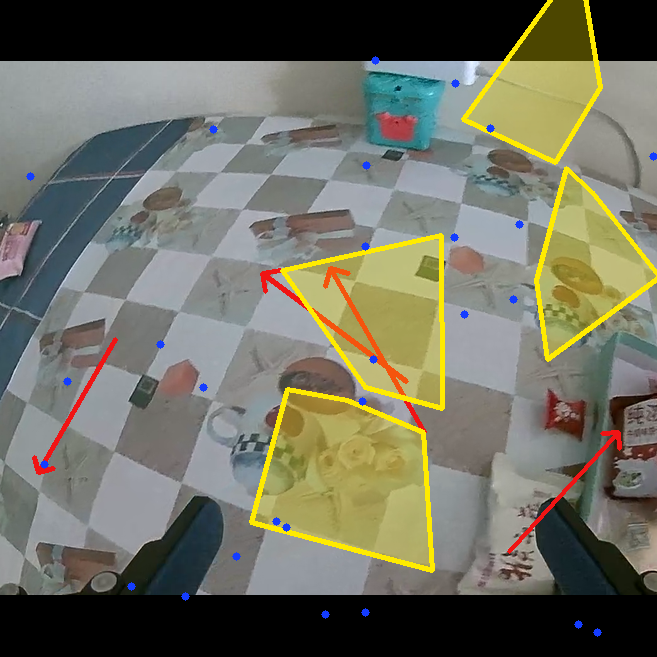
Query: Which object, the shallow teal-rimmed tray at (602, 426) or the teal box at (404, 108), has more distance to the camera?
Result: The teal box.
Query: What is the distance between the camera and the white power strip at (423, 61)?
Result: 30.9 centimeters.
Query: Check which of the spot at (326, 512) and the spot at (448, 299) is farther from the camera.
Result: The spot at (448, 299).
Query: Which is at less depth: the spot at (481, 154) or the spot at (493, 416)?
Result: The spot at (493, 416).
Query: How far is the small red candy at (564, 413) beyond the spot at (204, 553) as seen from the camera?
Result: 12.2 centimeters.
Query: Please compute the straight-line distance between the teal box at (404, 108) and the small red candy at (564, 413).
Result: 32.8 centimeters.
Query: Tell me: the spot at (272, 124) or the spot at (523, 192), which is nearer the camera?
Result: The spot at (523, 192).
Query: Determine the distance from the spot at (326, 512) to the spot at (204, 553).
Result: 13.9 centimeters.
